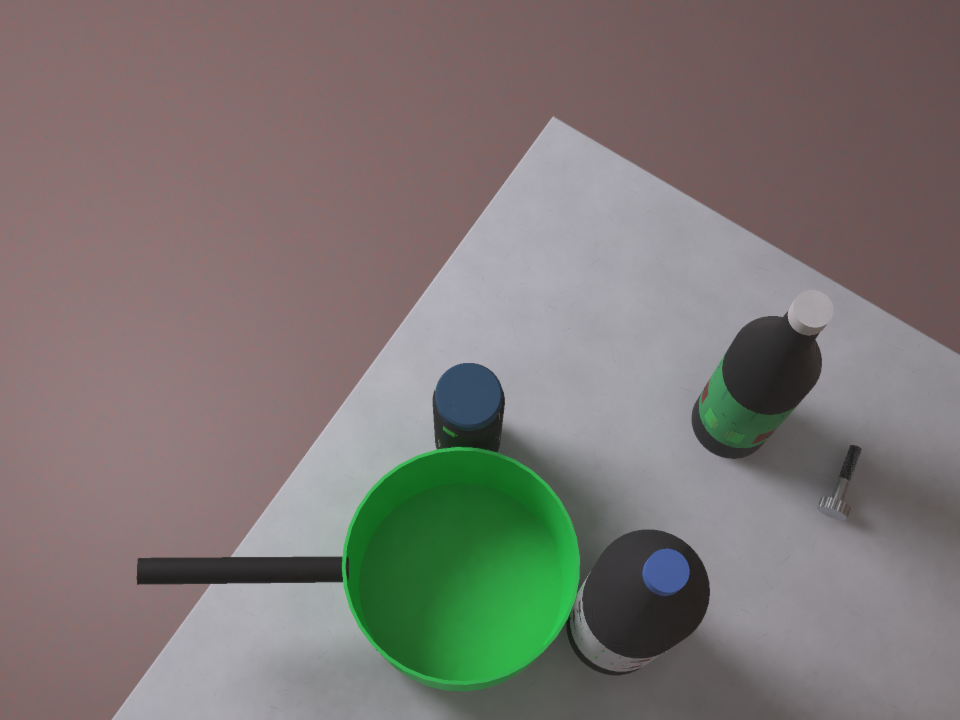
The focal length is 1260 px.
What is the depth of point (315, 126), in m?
2.154
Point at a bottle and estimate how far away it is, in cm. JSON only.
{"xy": [762, 378], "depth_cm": 101.7}
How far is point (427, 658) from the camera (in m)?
1.138
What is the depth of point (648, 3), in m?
2.245
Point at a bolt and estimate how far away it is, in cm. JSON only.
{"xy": [841, 488], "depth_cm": 117.8}
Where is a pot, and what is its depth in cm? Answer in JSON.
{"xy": [437, 568], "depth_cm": 116.4}
